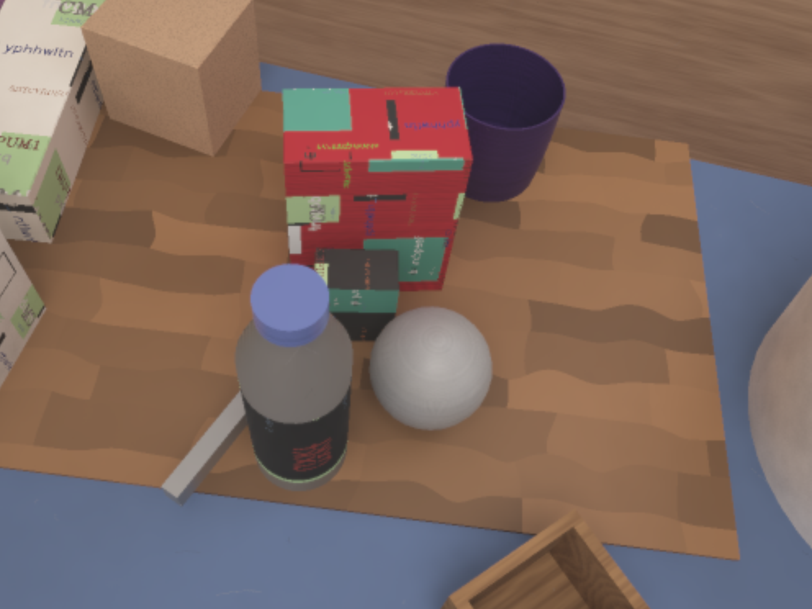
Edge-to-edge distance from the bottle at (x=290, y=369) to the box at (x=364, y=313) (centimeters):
4
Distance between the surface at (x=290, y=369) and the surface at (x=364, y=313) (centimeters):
13
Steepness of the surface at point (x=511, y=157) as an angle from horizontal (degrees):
89
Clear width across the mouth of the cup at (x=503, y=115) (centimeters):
7
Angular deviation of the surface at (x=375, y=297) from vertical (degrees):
2
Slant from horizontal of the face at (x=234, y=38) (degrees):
89
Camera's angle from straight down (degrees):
31
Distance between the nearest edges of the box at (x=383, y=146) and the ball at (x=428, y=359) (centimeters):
4
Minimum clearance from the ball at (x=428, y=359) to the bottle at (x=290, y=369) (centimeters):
2
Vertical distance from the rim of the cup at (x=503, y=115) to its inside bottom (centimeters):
7
